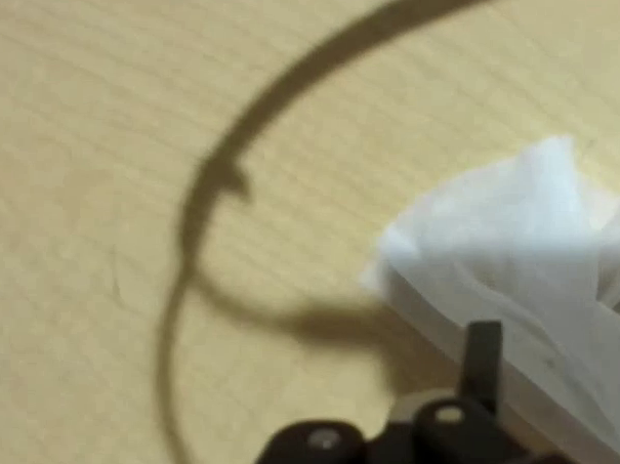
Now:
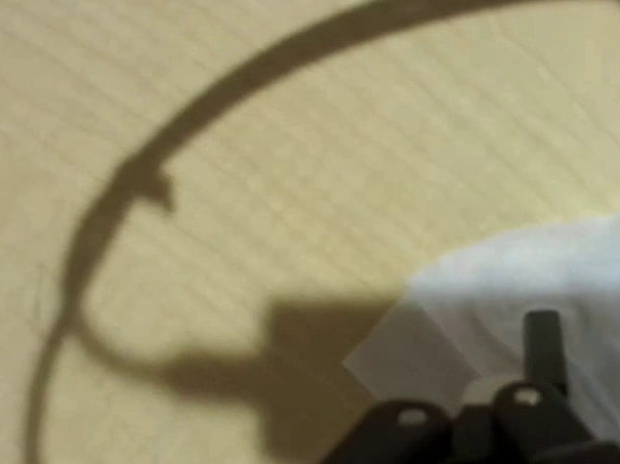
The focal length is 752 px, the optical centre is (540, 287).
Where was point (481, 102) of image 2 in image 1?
[445, 50]
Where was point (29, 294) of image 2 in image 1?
[107, 273]
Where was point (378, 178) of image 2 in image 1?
[369, 131]
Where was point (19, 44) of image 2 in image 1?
[61, 65]
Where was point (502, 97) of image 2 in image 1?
[462, 43]
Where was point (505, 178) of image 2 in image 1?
[475, 114]
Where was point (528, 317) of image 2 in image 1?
moved
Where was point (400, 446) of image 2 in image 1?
on the gripper
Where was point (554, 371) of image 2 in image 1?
on the gripper
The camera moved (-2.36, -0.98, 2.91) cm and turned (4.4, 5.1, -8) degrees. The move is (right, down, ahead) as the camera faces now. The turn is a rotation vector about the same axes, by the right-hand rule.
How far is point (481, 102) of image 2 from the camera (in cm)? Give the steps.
Same point in image 1: (445, 50)
Lens distortion: small
With the camera's turn undone = (445, 50) rotated by (-4.4, -5.1, 8) degrees = (409, 94)
Parallax in x = 409 − 481 = -72 px
Pixels from centre = 409 − 540 = -131 px
Depth = (focal length × move right − pixels from centre × move ahead) / parallax = (752 × (-2.36) − (-131) × 2.91) / (-72) = (-1774.72 − (-381.21)) / (-72) = -1393.51 / (-72) = 19.4 cm
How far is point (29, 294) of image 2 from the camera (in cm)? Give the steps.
Same point in image 1: (107, 273)
Lens distortion: small
With the camera's turn undone = (107, 273) rotated by (-4.4, -5.1, 8) degrees = (16, 263)
Parallax in y = 263 − 294 = -31 px
Pixels from centre = 263 − 287 = -24 px
Depth = (focal length × move down − pixels from centre × move ahead) / parallax = (752 × (-0.98) − (-24) × 2.91) / (-31) = (-736.96 − (-69.84)) / (-31) = -667.12 / (-31) = 21.5 cm
